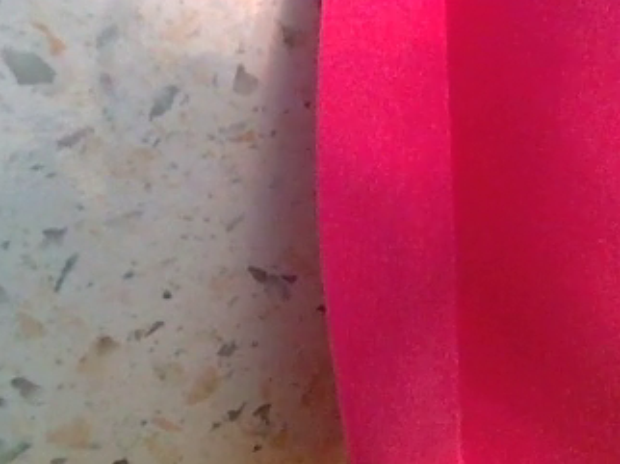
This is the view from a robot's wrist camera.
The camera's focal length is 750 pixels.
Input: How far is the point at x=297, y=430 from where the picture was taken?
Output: Approximately 94 millimeters.
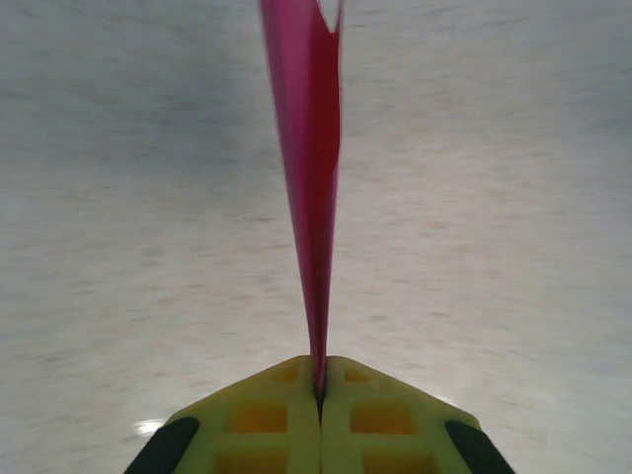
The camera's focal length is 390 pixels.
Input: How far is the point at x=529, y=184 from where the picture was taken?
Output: Approximately 247 millimeters.
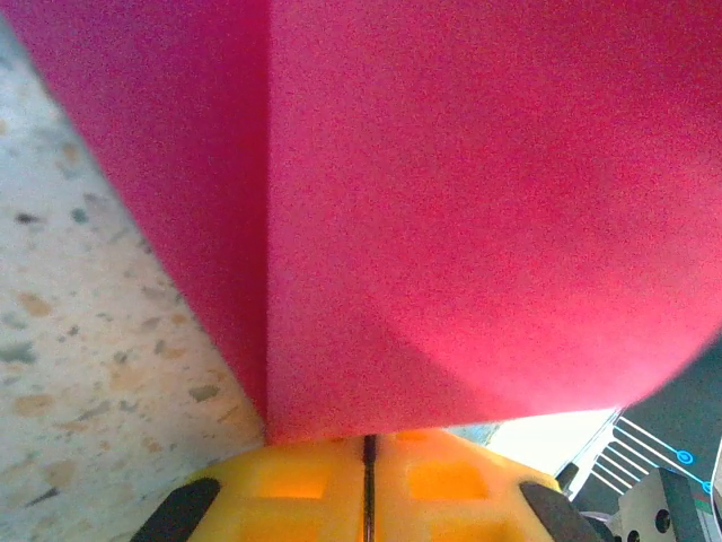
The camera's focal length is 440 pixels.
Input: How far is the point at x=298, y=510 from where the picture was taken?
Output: Approximately 57 millimeters.
